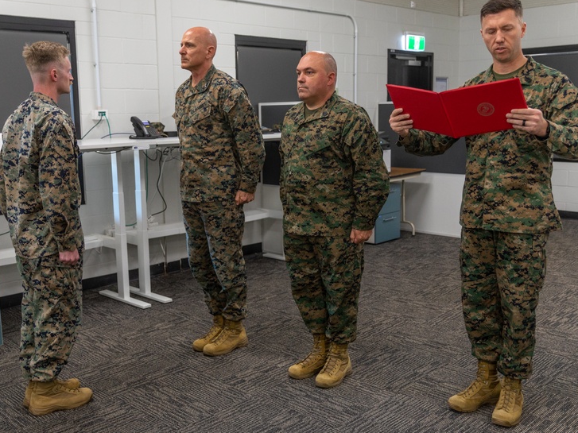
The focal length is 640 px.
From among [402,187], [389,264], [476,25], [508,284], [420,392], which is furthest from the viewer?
[476,25]

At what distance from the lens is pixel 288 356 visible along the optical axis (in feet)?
10.4

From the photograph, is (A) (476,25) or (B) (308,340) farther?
(A) (476,25)

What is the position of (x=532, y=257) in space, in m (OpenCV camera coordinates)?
(0.85, 0.14, 2.27)

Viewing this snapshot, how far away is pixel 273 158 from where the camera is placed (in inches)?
208

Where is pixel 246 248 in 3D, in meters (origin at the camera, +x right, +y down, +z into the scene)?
(-0.37, 0.27, 5.41)

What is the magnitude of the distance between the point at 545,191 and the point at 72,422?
6.56 feet

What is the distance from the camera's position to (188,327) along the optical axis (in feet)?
11.9

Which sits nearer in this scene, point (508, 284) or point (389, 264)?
point (508, 284)

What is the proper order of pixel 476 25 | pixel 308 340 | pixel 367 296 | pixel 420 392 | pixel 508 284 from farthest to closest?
pixel 476 25 → pixel 367 296 → pixel 308 340 → pixel 420 392 → pixel 508 284

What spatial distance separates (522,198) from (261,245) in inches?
137

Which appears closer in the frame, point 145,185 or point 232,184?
point 232,184

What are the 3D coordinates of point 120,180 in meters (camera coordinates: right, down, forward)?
(-1.07, -0.23, 3.99)

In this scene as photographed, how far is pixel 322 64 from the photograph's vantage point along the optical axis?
8.43ft

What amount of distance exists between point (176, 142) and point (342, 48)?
9.21 ft

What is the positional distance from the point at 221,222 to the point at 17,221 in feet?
3.13

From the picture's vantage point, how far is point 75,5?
13.8ft

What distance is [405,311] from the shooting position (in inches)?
153

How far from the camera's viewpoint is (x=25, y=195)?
2336mm

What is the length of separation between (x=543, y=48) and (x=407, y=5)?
1.62m

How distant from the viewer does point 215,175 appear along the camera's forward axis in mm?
2986

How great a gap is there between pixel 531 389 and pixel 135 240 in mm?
2635

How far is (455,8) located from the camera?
769 centimetres
